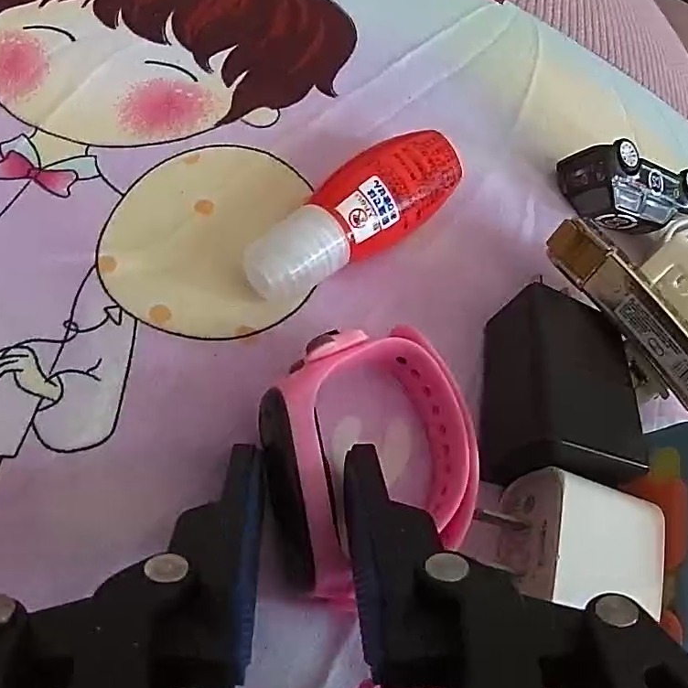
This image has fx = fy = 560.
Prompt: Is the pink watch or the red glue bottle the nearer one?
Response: The pink watch, by the look of it.

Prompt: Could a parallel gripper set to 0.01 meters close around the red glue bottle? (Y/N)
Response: N.

